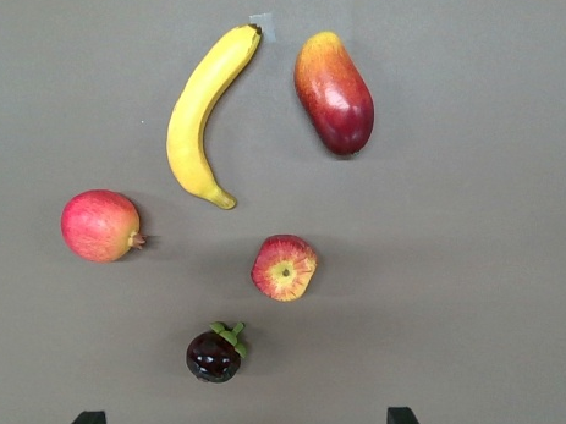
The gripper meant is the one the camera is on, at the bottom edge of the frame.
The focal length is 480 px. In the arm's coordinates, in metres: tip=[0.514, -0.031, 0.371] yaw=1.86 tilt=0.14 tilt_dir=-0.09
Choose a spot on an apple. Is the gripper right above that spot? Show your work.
Apple: pixel (285, 268)
Spot straight below the gripper: (288, 223)
Error right in the image ≈ -0.001 m
Error up in the image ≈ -0.034 m
Image right, in the arm's axes = (cos(yaw), sin(yaw)) = (cos(1.86), sin(1.86)) = (-0.285, 0.958)
Image up, in the arm's axes = (-sin(yaw), cos(yaw)) = (-0.958, -0.285)
Move = error right * image right + error up * image up = -0.001 * (-0.285, 0.958) + (-0.034) * (-0.958, -0.285) = (0.033, 0.009) m
Goal = tip + move = (0.514, -0.031) + (0.033, 0.009) = (0.547, -0.022) m
Distance to move = sqrt(0.033^2 + 0.009^2) = 0.034 m
Lined up (within 0.02 m)? 0.034 >= 0.02, so no
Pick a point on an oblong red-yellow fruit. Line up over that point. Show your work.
Oblong red-yellow fruit: pixel (334, 92)
Spot straight below the gripper: (288, 223)
Error right in the image ≈ 0.048 m
Error up in the image ≈ 0.137 m
Image right, in the arm's axes = (cos(yaw), sin(yaw)) = (cos(1.86), sin(1.86)) = (-0.285, 0.958)
Image up, in the arm's axes = (-sin(yaw), cos(yaw)) = (-0.958, -0.285)
Move = error right * image right + error up * image up = 0.048 * (-0.285, 0.958) + 0.137 * (-0.958, -0.285) = (-0.145, 0.007) m
Goal = tip + move = (0.514, -0.031) + (-0.145, 0.007) = (0.369, -0.024) m
Distance to move = sqrt((-0.145)^2 + 0.007^2) = 0.145 m
Already lined up (within 0.02 m)? 0.145 >= 0.02, so no
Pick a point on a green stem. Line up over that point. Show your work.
Green stem: pixel (230, 336)
Spot straight below the gripper: (288, 223)
Error right in the image ≈ -0.065 m
Error up in the image ≈ -0.124 m
Image right, in the arm's axes = (cos(yaw), sin(yaw)) = (cos(1.86), sin(1.86)) = (-0.285, 0.958)
Image up, in the arm's axes = (-sin(yaw), cos(yaw)) = (-0.958, -0.285)
Move = error right * image right + error up * image up = -0.065 * (-0.285, 0.958) + (-0.124) * (-0.958, -0.285) = (0.137, -0.027) m
Goal = tip + move = (0.514, -0.031) + (0.137, -0.027) = (0.651, -0.058) m
Distance to move = sqrt(0.137^2 + (-0.027)^2) = 0.140 m
Already lined up (within 0.02 m)? 0.140 >= 0.02, so no
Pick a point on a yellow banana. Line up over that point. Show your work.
Yellow banana: pixel (205, 114)
Spot straight below the gripper: (288, 223)
Error right in the image ≈ -0.082 m
Error up in the image ≈ 0.120 m
Image right, in the arm's axes = (cos(yaw), sin(yaw)) = (cos(1.86), sin(1.86)) = (-0.285, 0.958)
Image up, in the arm's axes = (-sin(yaw), cos(yaw)) = (-0.958, -0.285)
Move = error right * image right + error up * image up = -0.082 * (-0.285, 0.958) + 0.120 * (-0.958, -0.285) = (-0.092, -0.113) m
Goal = tip + move = (0.514, -0.031) + (-0.092, -0.113) = (0.422, -0.144) m
Distance to move = sqrt((-0.092)^2 + (-0.113)^2) = 0.146 m
Already lined up (within 0.02 m)? 0.146 >= 0.02, so no
